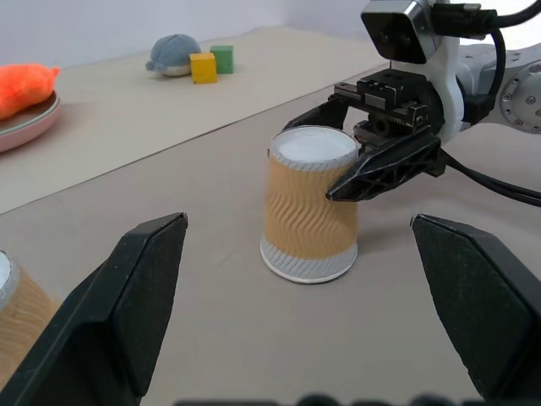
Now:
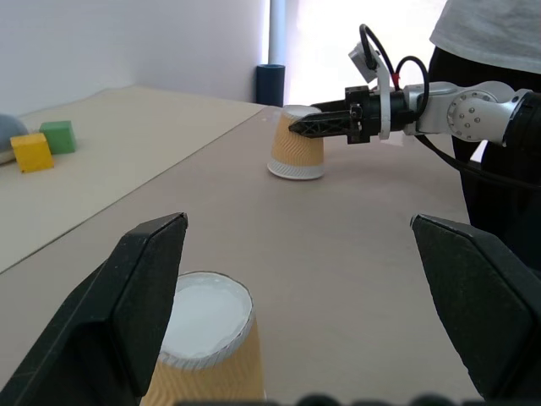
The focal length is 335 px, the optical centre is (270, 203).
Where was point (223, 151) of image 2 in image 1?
hidden
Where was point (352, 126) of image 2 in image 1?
moved
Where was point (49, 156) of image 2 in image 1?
[214, 73]
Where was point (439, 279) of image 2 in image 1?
on the gripper
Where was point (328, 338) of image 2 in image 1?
hidden
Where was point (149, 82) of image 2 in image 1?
[299, 23]
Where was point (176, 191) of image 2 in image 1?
hidden
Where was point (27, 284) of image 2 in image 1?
[196, 157]
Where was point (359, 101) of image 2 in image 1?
moved
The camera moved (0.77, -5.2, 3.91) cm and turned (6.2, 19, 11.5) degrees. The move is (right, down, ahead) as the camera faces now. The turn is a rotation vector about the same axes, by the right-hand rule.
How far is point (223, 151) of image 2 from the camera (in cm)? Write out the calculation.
Same point in image 1: hidden, so can't triangulate
Depth ≈ 53.4 cm
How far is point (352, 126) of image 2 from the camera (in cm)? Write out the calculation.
Same point in image 1: it moved, so can't triangulate
Depth ≈ 39.6 cm
